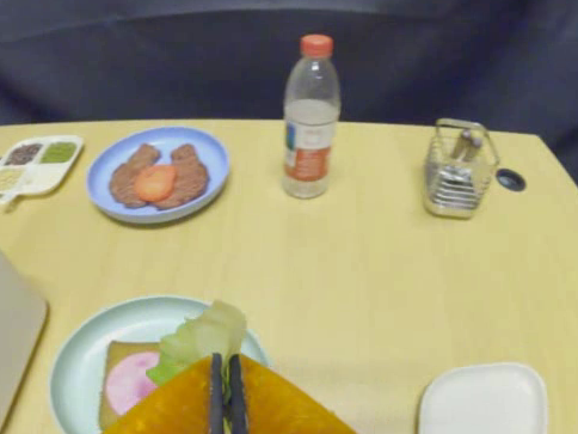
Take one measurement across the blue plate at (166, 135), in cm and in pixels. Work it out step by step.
Physical span ≈ 20.8 cm
Edge pixels: (89, 192), (228, 157)
Span in pixels = √((228 − 89)² + (192 − 157)²) = 143 px
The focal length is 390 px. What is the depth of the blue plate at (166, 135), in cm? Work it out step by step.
Distance from the camera = focal length × physical span / span in pixels = 390 × 20.8 / 143 = 56.7 cm
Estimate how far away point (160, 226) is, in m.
0.486
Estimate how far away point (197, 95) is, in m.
0.769
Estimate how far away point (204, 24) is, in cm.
66.4
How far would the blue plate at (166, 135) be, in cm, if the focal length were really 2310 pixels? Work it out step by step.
Distance from the camera = focal length × physical span / span in pixels = 2310 × 20.8 / 143 = 336.0 cm
